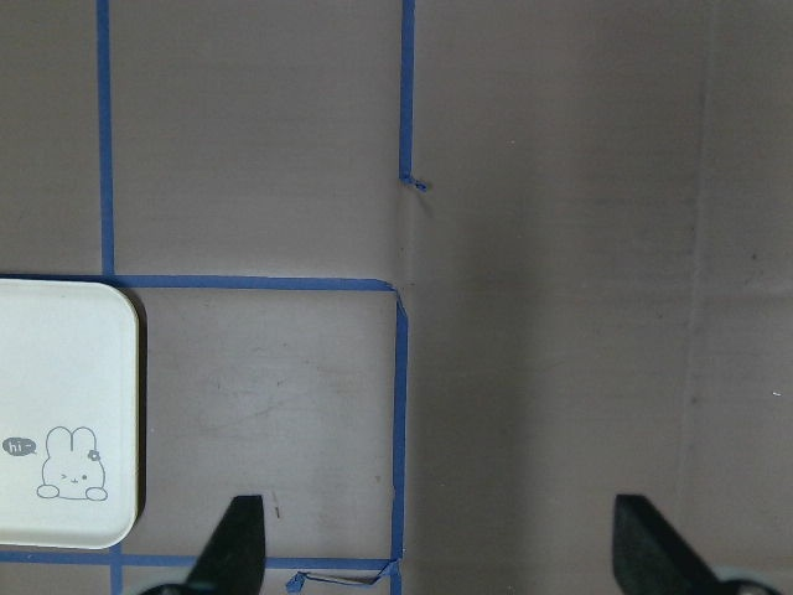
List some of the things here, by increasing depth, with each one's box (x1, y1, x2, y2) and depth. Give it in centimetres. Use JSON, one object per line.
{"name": "blue tape", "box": [399, 0, 429, 192], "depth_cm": 45.3}
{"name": "blue tape", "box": [95, 0, 115, 275], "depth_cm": 46.1}
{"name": "white plastic tray", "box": [0, 279, 138, 548], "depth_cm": 47.3}
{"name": "blue tape", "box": [392, 299, 409, 559], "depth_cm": 47.4}
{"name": "blue tape", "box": [0, 550, 110, 565], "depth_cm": 49.0}
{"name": "blue tape", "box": [109, 544, 124, 595], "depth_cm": 49.1}
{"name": "blue tape", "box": [121, 554, 389, 571], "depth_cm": 49.1}

